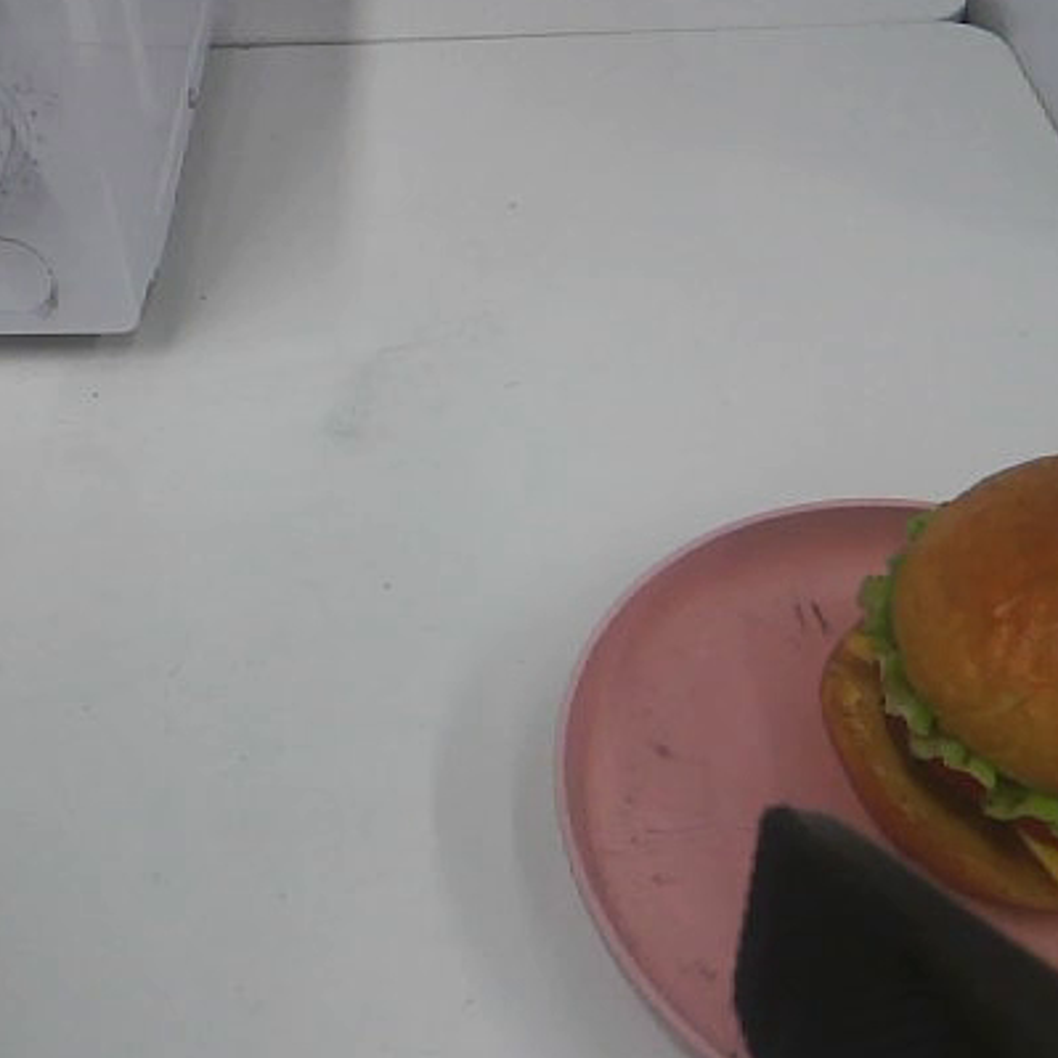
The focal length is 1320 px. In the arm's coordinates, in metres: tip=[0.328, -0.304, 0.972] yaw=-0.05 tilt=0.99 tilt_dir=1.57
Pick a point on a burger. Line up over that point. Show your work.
Burger: pixel (1046, 672)
Going straight down, the gripper lands: below the picture
Gap right in the picture ~ 0.159 m
Gap up in the picture ~ 0.121 m
Picture right, in the arm's axes = (cos(yaw), sin(yaw)) = (cos(-0.05), sin(-0.05)) = (0.999, -0.050)
Picture up, in the arm's axes = (-sin(yaw), cos(yaw)) = (0.050, 0.999)
Move = gap right * picture right + gap up * picture up = 0.159 * (0.999, -0.050) + 0.121 * (0.050, 0.999) = (0.165, 0.113) m
Goal = tip + move = (0.328, -0.304) + (0.165, 0.113) = (0.493, -0.191) m
Length of the move = sqrt(0.165**2 + 0.113**2) = 0.200 m
Lined up before moving (within 0.02 m)? 0.200 >= 0.02, so no
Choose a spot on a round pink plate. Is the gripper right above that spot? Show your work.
Round pink plate: pixel (701, 751)
Going straight down, the gripper lands: below the picture
Gap right in the picture ~ 0.095 m
Gap up in the picture ~ 0.143 m
Picture right, in the arm's axes = (cos(yaw), sin(yaw)) = (cos(-0.05), sin(-0.05)) = (0.999, -0.050)
Picture up, in the arm's axes = (-sin(yaw), cos(yaw)) = (0.050, 0.999)
Move = gap right * picture right + gap up * picture up = 0.095 * (0.999, -0.050) + 0.143 * (0.050, 0.999) = (0.102, 0.138) m
Goal = tip + move = (0.328, -0.304) + (0.102, 0.138) = (0.430, -0.166) m
Length of the move = sqrt(0.102**2 + 0.138**2) = 0.172 m
Lined up (within 0.02 m)? 0.172 >= 0.02, so no
